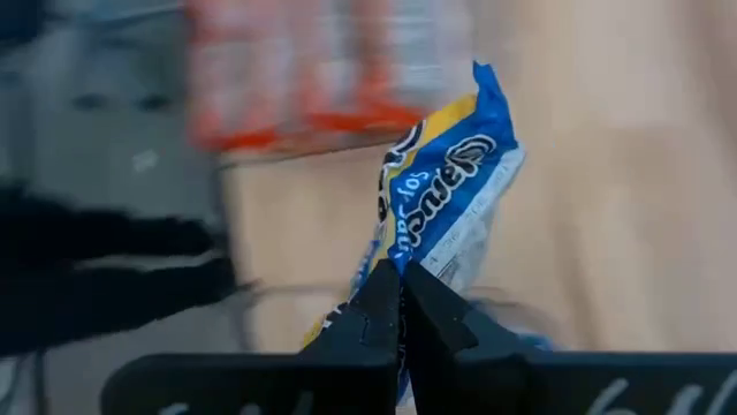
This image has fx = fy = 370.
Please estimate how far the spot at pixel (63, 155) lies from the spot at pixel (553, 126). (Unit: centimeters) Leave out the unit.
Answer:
200.9
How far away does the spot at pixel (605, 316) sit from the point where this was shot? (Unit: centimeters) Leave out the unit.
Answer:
30.3
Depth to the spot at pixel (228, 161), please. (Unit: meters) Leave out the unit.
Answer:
0.413
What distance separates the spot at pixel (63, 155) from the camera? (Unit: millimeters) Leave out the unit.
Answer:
1643
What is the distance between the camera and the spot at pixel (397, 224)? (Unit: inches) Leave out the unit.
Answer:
4.2
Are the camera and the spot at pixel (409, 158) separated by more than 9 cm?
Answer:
Yes
